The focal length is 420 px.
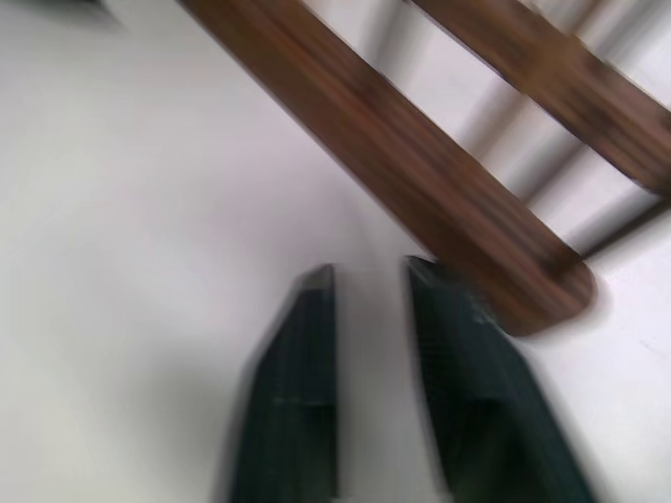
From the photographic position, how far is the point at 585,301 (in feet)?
0.320

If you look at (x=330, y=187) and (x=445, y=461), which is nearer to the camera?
(x=445, y=461)

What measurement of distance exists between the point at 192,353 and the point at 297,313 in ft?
0.108

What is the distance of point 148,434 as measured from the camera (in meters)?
0.082

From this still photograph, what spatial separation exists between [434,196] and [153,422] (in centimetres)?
8.2

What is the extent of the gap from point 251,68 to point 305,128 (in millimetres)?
27

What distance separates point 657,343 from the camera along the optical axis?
0.365 ft

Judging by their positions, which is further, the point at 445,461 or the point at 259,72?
the point at 259,72

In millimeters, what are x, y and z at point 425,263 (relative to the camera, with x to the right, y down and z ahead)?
(20, 3, 87)

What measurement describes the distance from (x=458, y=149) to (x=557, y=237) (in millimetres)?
34

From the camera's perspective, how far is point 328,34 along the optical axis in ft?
0.409

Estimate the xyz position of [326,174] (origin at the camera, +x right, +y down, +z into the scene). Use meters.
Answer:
(-0.001, -0.024, 0.128)

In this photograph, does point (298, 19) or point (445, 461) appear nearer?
point (445, 461)

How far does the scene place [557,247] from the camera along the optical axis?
10.1 cm

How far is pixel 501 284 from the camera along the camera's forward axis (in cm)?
10.0

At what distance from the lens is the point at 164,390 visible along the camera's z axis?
86 millimetres

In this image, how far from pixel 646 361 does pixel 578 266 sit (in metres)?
0.036

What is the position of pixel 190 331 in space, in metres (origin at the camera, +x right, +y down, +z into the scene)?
(-0.032, 0.019, 0.095)

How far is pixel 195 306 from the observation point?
3.88 inches

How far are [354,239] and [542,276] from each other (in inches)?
1.91

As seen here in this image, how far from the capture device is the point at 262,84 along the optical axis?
131mm
